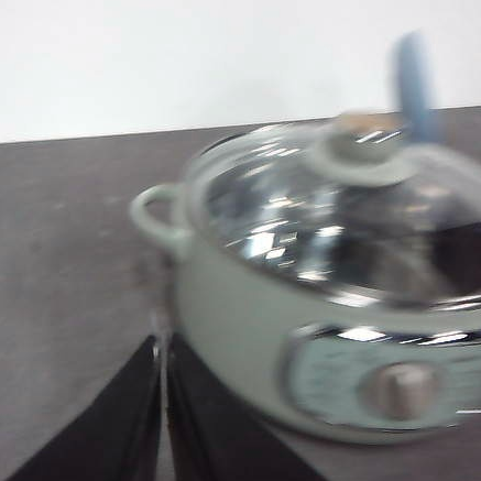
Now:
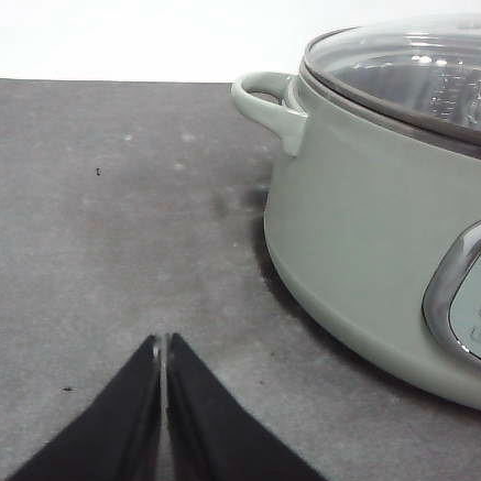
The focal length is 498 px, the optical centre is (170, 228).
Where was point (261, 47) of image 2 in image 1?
[169, 101]
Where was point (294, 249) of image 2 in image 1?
[193, 327]
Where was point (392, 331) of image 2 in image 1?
[260, 389]
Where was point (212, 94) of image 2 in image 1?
[130, 147]
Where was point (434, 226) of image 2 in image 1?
[272, 326]
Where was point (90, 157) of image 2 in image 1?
[27, 232]
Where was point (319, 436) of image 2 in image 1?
hidden
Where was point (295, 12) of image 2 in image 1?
[195, 70]
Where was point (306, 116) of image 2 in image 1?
[190, 234]
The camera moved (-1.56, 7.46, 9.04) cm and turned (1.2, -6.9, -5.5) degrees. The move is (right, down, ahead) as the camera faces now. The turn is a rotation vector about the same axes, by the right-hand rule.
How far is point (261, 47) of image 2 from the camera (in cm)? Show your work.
Same point in image 1: (169, 101)
Lens distortion: small
With the camera's turn undone = (169, 101) rotated by (-1.2, 6.9, 5.5) degrees = (241, 114)
Shift in y = 114 - 47 = 67 px
Pixels from centre = 114 - 228 = -114 px
Depth = (focal length × move down - pixels from centre × move ahead) / shift = (498 × 7.46 - (-114) × 9.04) / 67 = (3715.08 - (-1030.56)) / 67 = 4745.64 / 67 = 70.8 cm
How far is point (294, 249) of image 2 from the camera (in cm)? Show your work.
Same point in image 1: (193, 327)
Lens distortion: small
With the camera's turn undone = (193, 327) rotated by (-1.2, 6.9, 5.5) degrees = (244, 344)
Shift in y = 344 - 249 = 95 px
Pixels from centre = 344 - 228 = 116 px
Depth = (focal length × move down - pixels from centre × move ahead) / shift = (498 × 7.46 - 116 × 9.04) / 95 = (3715.08 - 1048.64) / 95 = 2666.44 / 95 = 28.1 cm
